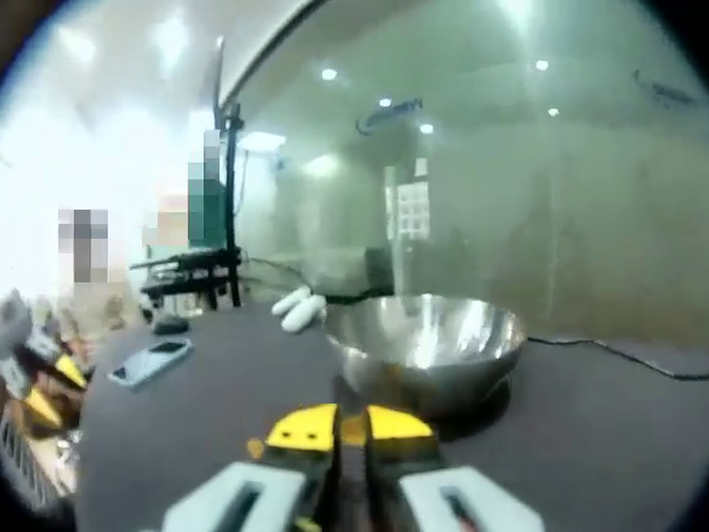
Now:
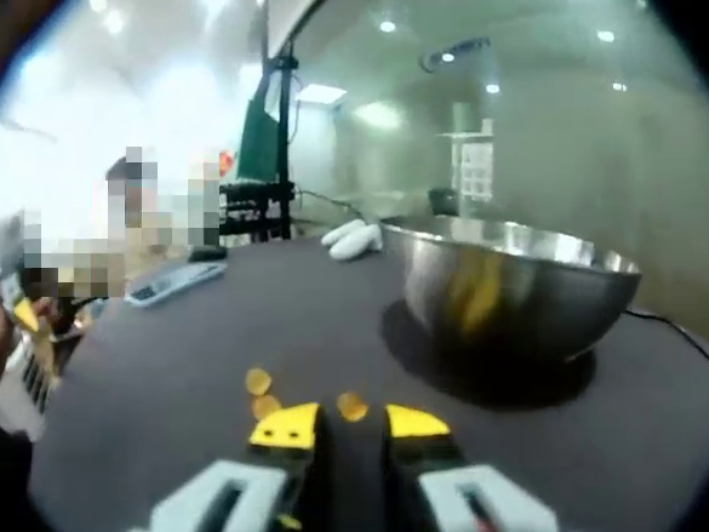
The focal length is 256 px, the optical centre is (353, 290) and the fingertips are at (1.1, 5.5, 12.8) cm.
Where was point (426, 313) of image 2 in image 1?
[362, 386]
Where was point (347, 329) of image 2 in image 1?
[307, 399]
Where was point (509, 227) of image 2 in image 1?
[426, 300]
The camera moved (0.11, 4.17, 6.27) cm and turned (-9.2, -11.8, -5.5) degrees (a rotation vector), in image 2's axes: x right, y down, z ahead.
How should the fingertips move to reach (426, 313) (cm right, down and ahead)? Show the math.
In image 1: (362, 386)
Lens distortion: too large to triangulate
Depth ≈ 13.7 cm
Right of the camera = (x - centre x) × depth / focal length = (426 - 353) × 13.7 / 256 = 3.9 cm
Down from the camera = (y - centre y) × depth / focal length = (313 - 290) × 13.7 / 256 = 1.2 cm
From the fingertips = (right, down, depth) - fingertips = (3.9, 1.2, 13.7) - (1.1, 5.5, 12.8) = (2.8, -4.3, 0.9) cm
Is that point where the fingertips would close? no
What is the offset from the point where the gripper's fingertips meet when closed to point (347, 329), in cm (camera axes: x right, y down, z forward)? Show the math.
In image 1: (307, 399)
Lens distortion: too large to triangulate
Depth ≈ 21.8 cm
Right of the camera = (x - centre x) × depth / focal length = (347 - 353) × 21.8 / 256 = -0.5 cm
Down from the camera = (y - centre y) × depth / focal length = (329 - 290) × 21.8 / 256 = 3.3 cm
From the fingertips = (right, down, depth) - fingertips = (-0.5, 3.3, 21.8) - (1.1, 5.5, 12.8) = (-1.6, -2.2, 9.0) cm
Is that point where the fingertips would close? no
